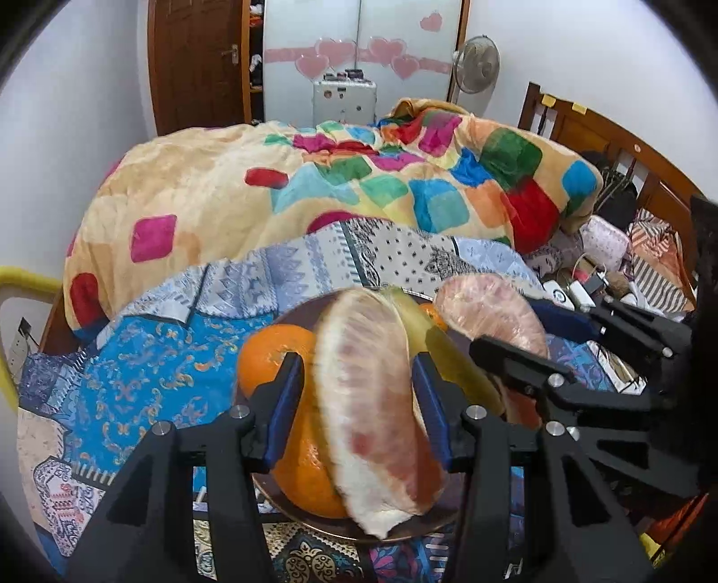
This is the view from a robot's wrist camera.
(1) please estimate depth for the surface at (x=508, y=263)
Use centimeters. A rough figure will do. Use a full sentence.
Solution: The surface at (x=508, y=263) lies at roughly 46 cm from the camera.
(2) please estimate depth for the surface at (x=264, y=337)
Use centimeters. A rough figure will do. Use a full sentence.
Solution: The surface at (x=264, y=337) lies at roughly 16 cm from the camera.
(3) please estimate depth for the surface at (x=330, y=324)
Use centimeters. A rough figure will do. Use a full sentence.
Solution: The surface at (x=330, y=324) lies at roughly 11 cm from the camera.
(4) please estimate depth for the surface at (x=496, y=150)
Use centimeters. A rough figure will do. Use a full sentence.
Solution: The surface at (x=496, y=150) lies at roughly 54 cm from the camera.
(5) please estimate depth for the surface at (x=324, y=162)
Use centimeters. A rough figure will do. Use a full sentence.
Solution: The surface at (x=324, y=162) lies at roughly 60 cm from the camera.
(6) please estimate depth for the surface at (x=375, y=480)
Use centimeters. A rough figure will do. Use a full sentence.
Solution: The surface at (x=375, y=480) lies at roughly 9 cm from the camera.
